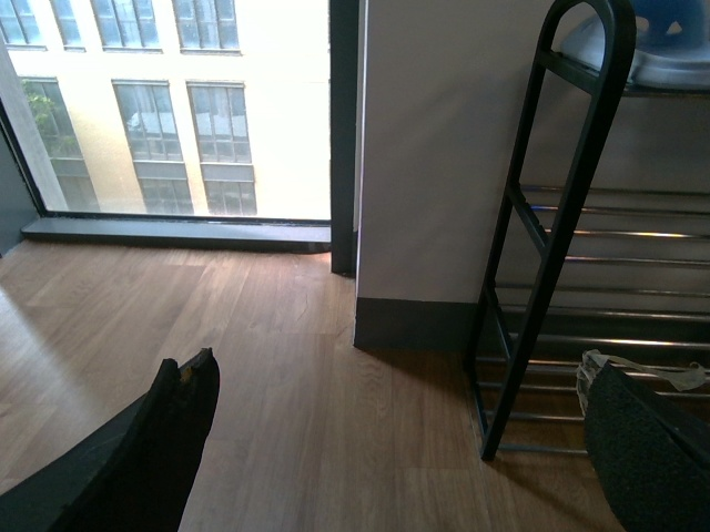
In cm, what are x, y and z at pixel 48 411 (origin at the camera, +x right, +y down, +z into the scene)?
(-48.4, 22.1, 69.3)

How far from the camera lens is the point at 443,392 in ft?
2.373

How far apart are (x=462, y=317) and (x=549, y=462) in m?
0.259

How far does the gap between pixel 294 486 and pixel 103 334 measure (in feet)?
1.658

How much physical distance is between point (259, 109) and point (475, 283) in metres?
0.641

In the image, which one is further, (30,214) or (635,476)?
(30,214)

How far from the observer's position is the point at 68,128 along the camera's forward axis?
1.070 m

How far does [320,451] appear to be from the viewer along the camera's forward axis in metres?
0.638

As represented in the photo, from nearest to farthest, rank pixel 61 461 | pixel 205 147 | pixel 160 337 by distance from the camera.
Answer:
pixel 61 461, pixel 160 337, pixel 205 147

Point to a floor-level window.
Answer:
(168, 111)

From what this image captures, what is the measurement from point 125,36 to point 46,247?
58.5 cm

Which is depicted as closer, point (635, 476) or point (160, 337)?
point (635, 476)

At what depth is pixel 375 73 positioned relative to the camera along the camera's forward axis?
531mm

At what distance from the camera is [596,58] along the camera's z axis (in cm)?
37.2

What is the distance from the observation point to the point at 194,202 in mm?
1169

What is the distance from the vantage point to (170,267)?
105.3cm

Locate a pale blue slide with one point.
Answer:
(655,45)

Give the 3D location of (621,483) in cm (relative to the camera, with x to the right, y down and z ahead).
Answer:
(5.1, 4.0, 8.3)

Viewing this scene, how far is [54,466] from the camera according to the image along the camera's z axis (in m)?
0.064
